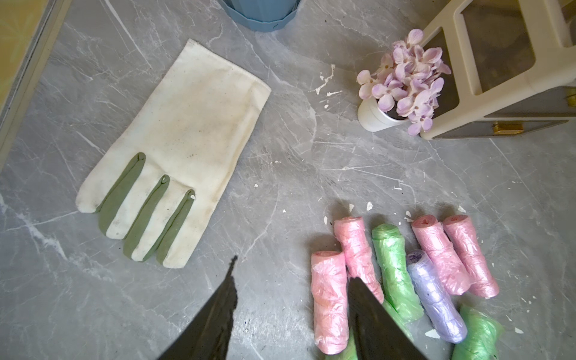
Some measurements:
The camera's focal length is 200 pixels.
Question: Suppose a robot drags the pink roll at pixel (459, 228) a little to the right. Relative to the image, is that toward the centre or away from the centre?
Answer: away from the centre

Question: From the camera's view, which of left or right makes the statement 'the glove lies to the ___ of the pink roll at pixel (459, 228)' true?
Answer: left

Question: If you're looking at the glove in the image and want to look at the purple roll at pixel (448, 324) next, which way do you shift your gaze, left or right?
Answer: right

